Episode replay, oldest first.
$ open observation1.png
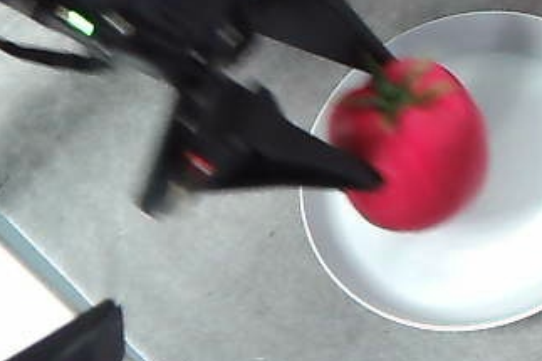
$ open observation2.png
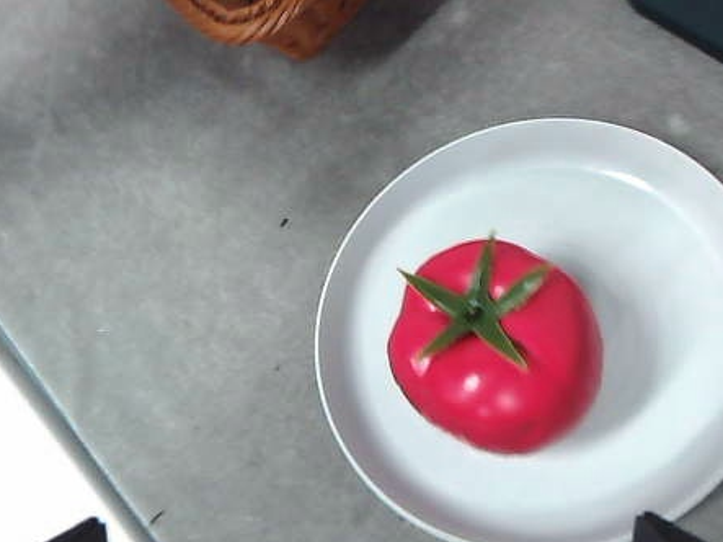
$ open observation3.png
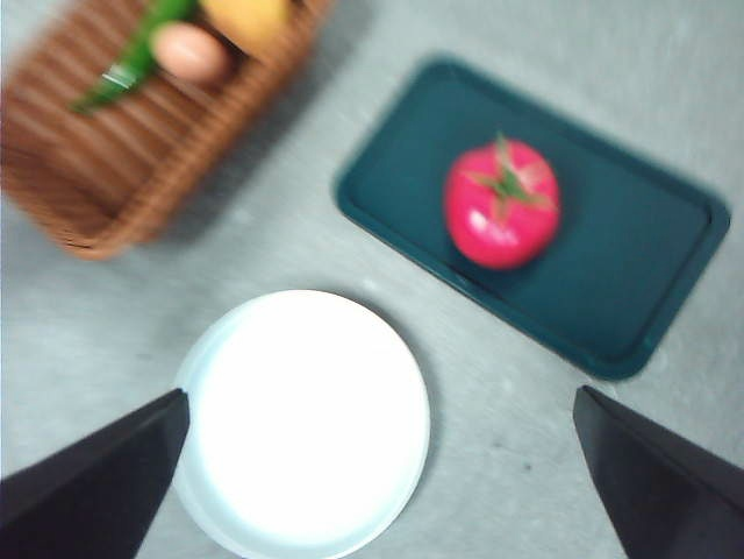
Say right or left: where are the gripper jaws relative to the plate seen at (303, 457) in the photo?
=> Right.
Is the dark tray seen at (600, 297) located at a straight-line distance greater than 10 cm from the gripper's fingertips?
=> Yes.
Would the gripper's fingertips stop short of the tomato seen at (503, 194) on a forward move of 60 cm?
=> No.
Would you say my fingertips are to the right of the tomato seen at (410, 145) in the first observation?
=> No.
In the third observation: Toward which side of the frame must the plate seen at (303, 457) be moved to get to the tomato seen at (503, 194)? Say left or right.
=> Right.
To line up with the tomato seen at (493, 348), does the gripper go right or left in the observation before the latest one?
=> Right.
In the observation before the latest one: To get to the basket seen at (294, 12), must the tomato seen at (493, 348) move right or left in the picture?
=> Left.
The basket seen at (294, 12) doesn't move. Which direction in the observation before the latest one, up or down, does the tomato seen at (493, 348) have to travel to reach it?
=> Up.
